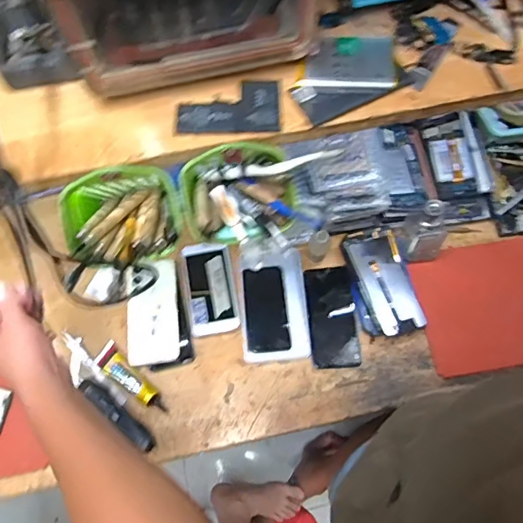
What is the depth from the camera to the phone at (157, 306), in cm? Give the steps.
Edge pixels: (148, 260), (154, 364)
Actual size across the view ≈ 16.8 cm
Apparent size = √((154 - 148)² + (364 - 260)²) = 104 px
Focal length ≈ 490 px
Depth = focal length · actual size / apparent size = 490 · 16.8 / 104 = 79.2 cm
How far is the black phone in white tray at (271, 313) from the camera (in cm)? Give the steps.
Edge pixels: (273, 252), (283, 361)
Actual size across the view ≈ 17.9 cm
Apparent size = √((283 - 273)² + (361 - 252)²) = 109 px
Depth = focal length · actual size / apparent size = 490 · 17.9 / 109 = 80.5 cm
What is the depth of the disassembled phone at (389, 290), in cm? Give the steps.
Edge pixels: (368, 232), (398, 335)
Actual size across the view ≈ 17.2 cm
Apparent size = √((398 - 368)² + (335 - 232)²) = 107 px
Depth = focal length · actual size / apparent size = 490 · 17.2 / 107 = 78.8 cm
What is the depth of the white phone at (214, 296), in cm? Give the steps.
Edge pixels: (202, 243), (217, 334)
Actual size across the view ≈ 15.2 cm
Apparent size = √((217 - 202)² + (334 - 243)²) = 92 px
Depth = focal length · actual size / apparent size = 490 · 15.2 / 92 = 81.0 cm
